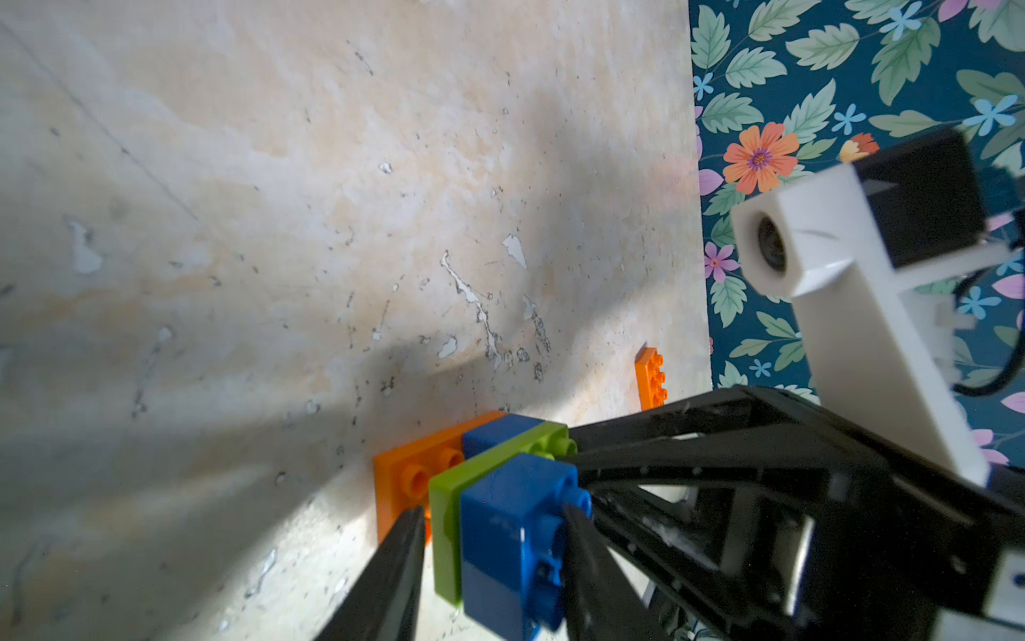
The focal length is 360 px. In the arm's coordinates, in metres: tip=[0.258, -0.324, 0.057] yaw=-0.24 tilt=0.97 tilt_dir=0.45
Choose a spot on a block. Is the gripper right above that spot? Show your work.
Block: at (510, 506)
Where the gripper would land: (495, 525)
Gap right in the picture ≈ -0.008 m (measured in the arm's xy plane; from this camera angle, the point appears right of the landing spot)
Gap up in the picture ≈ 0.010 m
Picture right, in the arm's axes = (cos(yaw), sin(yaw)) = (cos(-0.24), sin(-0.24)) = (0.971, -0.238)
Picture up, in the arm's axes = (-sin(yaw), cos(yaw)) = (0.238, 0.971)
Move = gap right × picture right + gap up × picture up = -0.008 × (0.971, -0.238) + 0.010 × (0.238, 0.971) = (-0.005, 0.012) m
Goal = tip + move = (0.258, -0.324) + (-0.005, 0.012) = (0.253, -0.312) m
Length of the move = √((-0.005)² + 0.012²) = 0.013 m
Lined up (within 0.02 m)? 0.013 < 0.02, so yes
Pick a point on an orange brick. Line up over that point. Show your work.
Orange brick: at (649, 364)
Where the gripper would land: (495, 525)
Gap right in the picture ≈ 0.239 m
Gap up in the picture ≈ 0.035 m
Picture right, in the arm's axes = (cos(yaw), sin(yaw)) = (cos(-0.24), sin(-0.24)) = (0.971, -0.238)
Picture up, in the arm's axes = (-sin(yaw), cos(yaw)) = (0.238, 0.971)
Move = gap right × picture right + gap up × picture up = 0.239 × (0.971, -0.238) + 0.035 × (0.238, 0.971) = (0.240, -0.023) m
Goal = tip + move = (0.258, -0.324) + (0.240, -0.023) = (0.498, -0.347) m
Length of the move = √(0.240² + (-0.023)²) = 0.241 m
Already lined up (within 0.02 m)? 0.241 ≥ 0.02, so no
